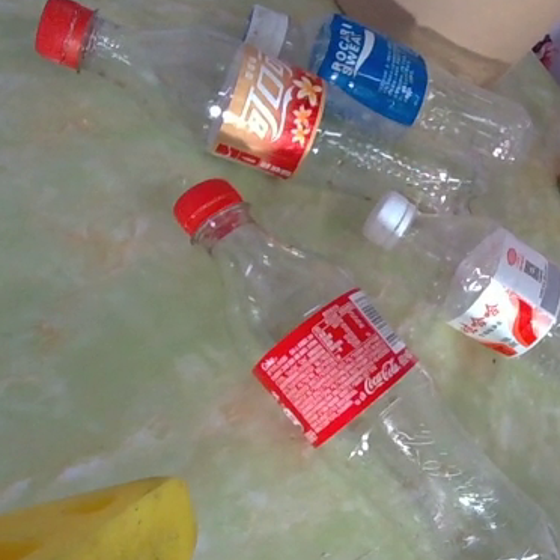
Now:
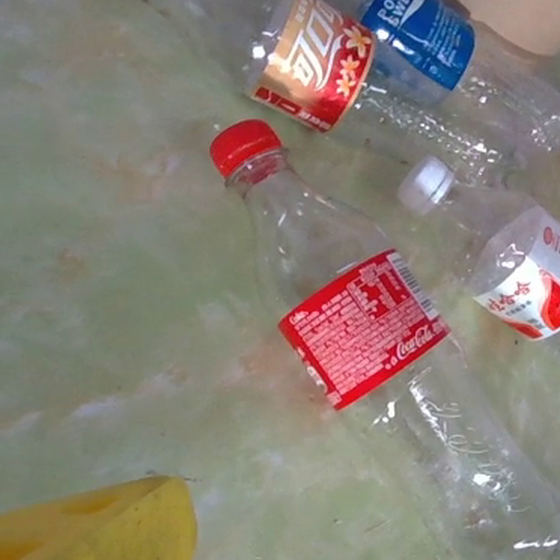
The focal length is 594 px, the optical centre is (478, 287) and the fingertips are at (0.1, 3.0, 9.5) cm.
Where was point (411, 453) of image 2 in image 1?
[389, 482]
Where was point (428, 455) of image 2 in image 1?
[405, 482]
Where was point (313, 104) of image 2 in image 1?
[272, 154]
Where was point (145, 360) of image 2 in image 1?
[126, 418]
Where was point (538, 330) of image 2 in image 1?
[512, 348]
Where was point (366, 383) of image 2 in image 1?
[338, 419]
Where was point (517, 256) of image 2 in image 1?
[482, 280]
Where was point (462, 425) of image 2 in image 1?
[436, 451]
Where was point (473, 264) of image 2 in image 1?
[443, 290]
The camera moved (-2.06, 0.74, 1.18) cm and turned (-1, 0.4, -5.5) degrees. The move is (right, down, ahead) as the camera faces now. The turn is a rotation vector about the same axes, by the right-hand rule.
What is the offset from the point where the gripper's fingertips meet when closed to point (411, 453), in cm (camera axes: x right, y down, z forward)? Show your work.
In image 1: (389, 482)
Lens distortion: small
With the camera's turn undone = (389, 482) rotated by (1, -0.4, 5.5) degrees = (368, 461)
Disparity in x = 368 - 411 = -43 px
Pixels from centre = 368 - 478 = -110 px
Depth = (focal length * move right - pixels from centre * move ahead) / disparity = (594 * (-2.06) - (-110) * 1.18) / (-43) = (-1223.64 - (-129.8)) / (-43) = -1093.84 / (-43) = 25.4 cm
Right of the camera = (x - centre x) * depth / focal length = (411 - 478) * 25.4 / 594 = -2.9 cm
Down from the camera = (y - centre y) * depth / focal length = (453 - 287) * 25.4 / 594 = 7.1 cm
From the fingertips = (right, down, depth) - fingertips = (-2.9, 7.1, 25.4) - (0.1, 3.0, 9.5) = (-3.0, 4.1, 15.9) cm
Is that point where the fingertips would close? no
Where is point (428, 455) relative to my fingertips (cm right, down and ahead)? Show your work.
In image 1: (405, 482)
Lens distortion: small
With the camera's turn undone = (405, 482) rotated by (1, -0.4, 5.5) degrees = (383, 463)
Disparity in x = 383 - 428 = -45 px
Pixels from centre = 383 - 478 = -95 px
Depth = (focal length * move right - pixels from centre * move ahead) / disparity = (594 * (-2.06) - (-95) * 1.18) / (-45) = (-1223.64 - (-112.1)) / (-45) = -1111.54 / (-45) = 24.7 cm
Right of the camera = (x - centre x) * depth / focal length = (428 - 478) * 24.7 / 594 = -2.1 cm
Down from the camera = (y - centre y) * depth / focal length = (455 - 287) * 24.7 / 594 = 7.0 cm
From the fingertips = (right, down, depth) - fingertips = (-2.1, 7.0, 24.7) - (0.1, 3.0, 9.5) = (-2.2, 4.0, 15.2) cm
Is that point where the fingertips would close? no
